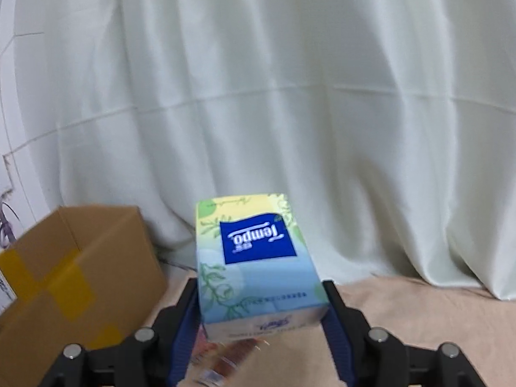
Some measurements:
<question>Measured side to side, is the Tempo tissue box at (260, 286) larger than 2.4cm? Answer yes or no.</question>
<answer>Yes</answer>
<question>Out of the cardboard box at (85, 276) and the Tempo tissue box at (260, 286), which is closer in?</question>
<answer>Tempo tissue box</answer>
